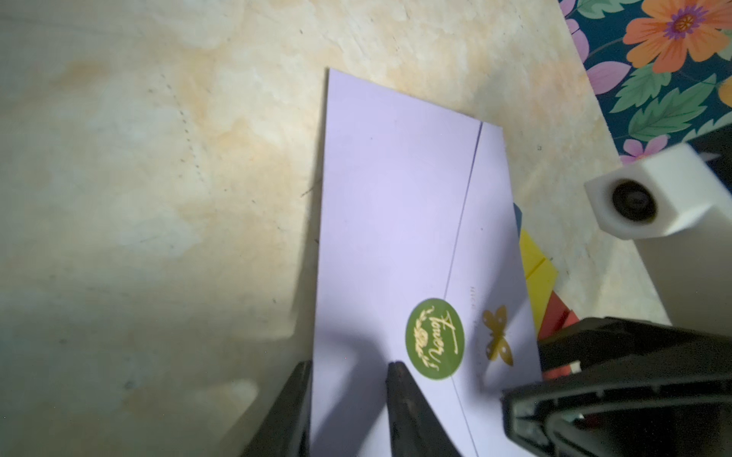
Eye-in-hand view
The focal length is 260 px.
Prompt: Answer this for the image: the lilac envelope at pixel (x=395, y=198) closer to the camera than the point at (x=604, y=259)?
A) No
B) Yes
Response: B)

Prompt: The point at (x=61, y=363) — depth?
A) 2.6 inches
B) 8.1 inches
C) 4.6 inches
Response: A)

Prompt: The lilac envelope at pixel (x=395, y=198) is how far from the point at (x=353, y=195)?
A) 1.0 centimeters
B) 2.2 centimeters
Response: B)

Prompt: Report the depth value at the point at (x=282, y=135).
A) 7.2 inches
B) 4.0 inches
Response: B)

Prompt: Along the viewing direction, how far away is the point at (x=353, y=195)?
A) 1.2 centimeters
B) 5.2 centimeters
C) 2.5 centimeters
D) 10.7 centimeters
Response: D)

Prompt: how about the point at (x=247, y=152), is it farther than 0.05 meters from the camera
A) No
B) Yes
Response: B)

